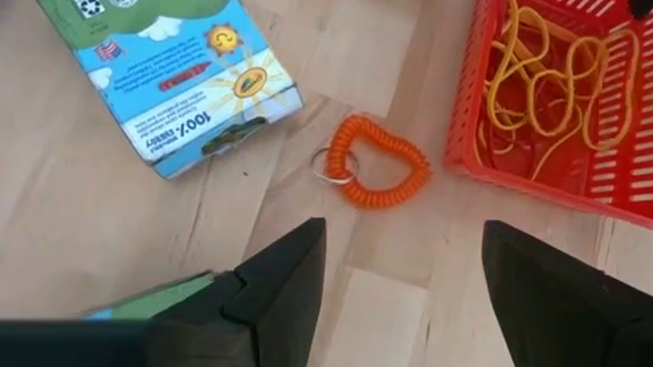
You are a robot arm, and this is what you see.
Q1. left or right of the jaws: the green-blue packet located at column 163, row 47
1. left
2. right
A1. 1.

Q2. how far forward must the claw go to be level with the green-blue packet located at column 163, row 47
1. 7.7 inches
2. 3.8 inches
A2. 2.

